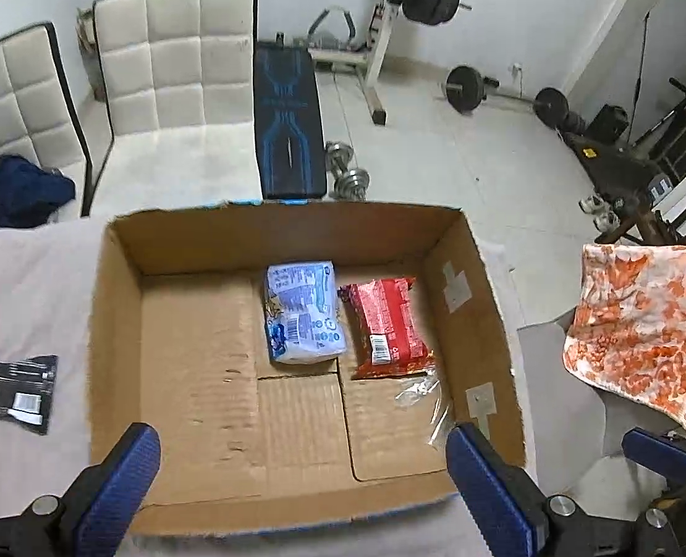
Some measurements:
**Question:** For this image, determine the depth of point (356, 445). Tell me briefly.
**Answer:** The depth of point (356, 445) is 34.0 centimetres.

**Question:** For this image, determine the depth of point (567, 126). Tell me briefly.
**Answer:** The depth of point (567, 126) is 219.5 centimetres.

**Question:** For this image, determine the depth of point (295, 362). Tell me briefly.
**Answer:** The depth of point (295, 362) is 35.6 centimetres.

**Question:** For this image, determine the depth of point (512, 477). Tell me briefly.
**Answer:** The depth of point (512, 477) is 7.9 centimetres.

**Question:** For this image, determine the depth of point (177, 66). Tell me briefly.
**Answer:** The depth of point (177, 66) is 77.0 centimetres.

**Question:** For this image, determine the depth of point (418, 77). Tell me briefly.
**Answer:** The depth of point (418, 77) is 211.1 centimetres.

